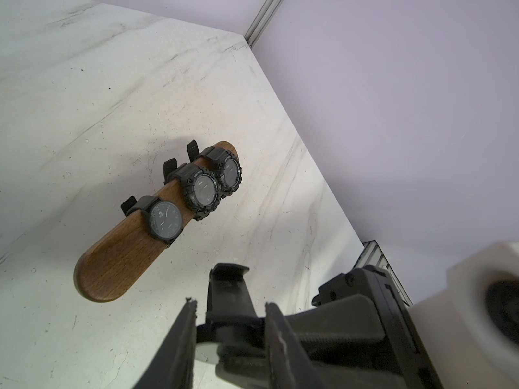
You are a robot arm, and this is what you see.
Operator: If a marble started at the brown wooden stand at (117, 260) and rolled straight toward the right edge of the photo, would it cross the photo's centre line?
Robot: yes
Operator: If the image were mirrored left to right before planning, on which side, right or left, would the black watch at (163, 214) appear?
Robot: right
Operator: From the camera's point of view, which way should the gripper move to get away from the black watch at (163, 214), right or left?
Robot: right
